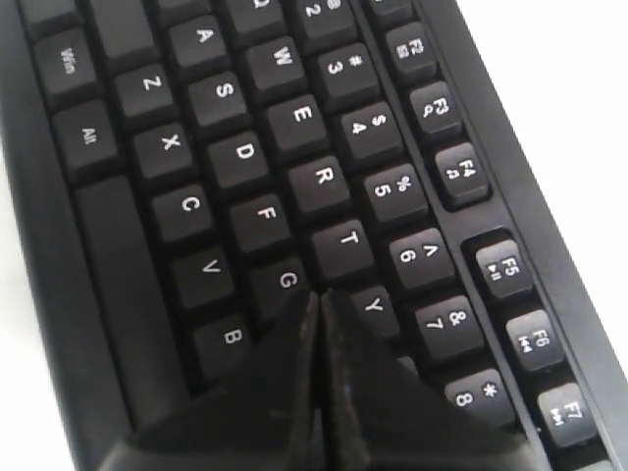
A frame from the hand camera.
The axial distance from the jaws to the keyboard near (x=245, y=158) is 3.2 cm.
To be in line with the keyboard near (x=245, y=158), the fingertips should slide 2.0 cm left.
In the end effector frame, the vertical misalignment between the approach axis and the keyboard near (x=245, y=158) is 4.1 cm up.
